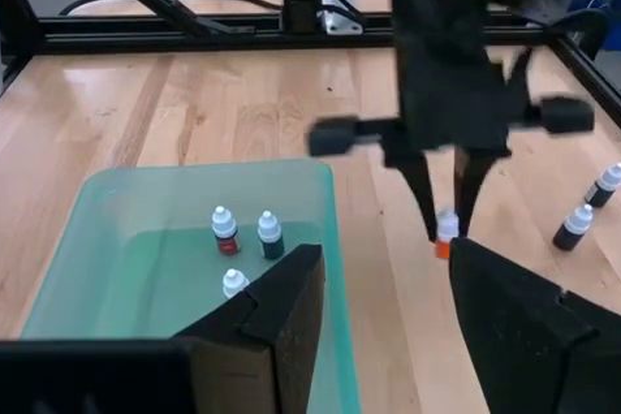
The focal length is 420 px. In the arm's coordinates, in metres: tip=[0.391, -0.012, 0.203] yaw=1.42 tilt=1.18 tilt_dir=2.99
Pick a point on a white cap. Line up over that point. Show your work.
White cap: pixel (224, 225)
Spot straight below the gripper: below the picture
Gap right in the picture ≈ -0.104 m
Gap up in the picture ≈ 0.146 m
Picture right, in the arm's axes = (cos(yaw), sin(yaw)) = (cos(1.42), sin(1.42)) = (0.150, 0.989)
Picture up, in the arm's axes = (-sin(yaw), cos(yaw)) = (-0.989, 0.150)
Move = gap right × picture right + gap up × picture up = -0.104 × (0.150, 0.989) + 0.146 × (-0.989, 0.150) = (-0.160, -0.081) m
New position = tip + move = (0.391, -0.012) + (-0.160, -0.081) = (0.231, -0.093) m
Length of the move = √((-0.160)² + (-0.081)²) = 0.179 m
Lined up to begin with (within 0.02 m)? 0.179 ≥ 0.02, so no
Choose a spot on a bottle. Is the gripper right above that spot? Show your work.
Bottle: pixel (271, 237)
Spot straight below the gripper: below the picture
Gap right in the picture ≈ -0.068 m
Gap up in the picture ≈ 0.142 m
Picture right, in the arm's axes = (cos(yaw), sin(yaw)) = (cos(1.42), sin(1.42)) = (0.150, 0.989)
Picture up, in the arm's axes = (-sin(yaw), cos(yaw)) = (-0.989, 0.150)
Move = gap right × picture right + gap up × picture up = -0.068 × (0.150, 0.989) + 0.142 × (-0.989, 0.150) = (-0.151, -0.046) m
New position = tip + move = (0.391, -0.012) + (-0.151, -0.046) = (0.240, -0.058) m
Length of the move = √((-0.151)² + (-0.046)²) = 0.158 m
Lined up (within 0.02 m)? 0.158 ≥ 0.02, so no
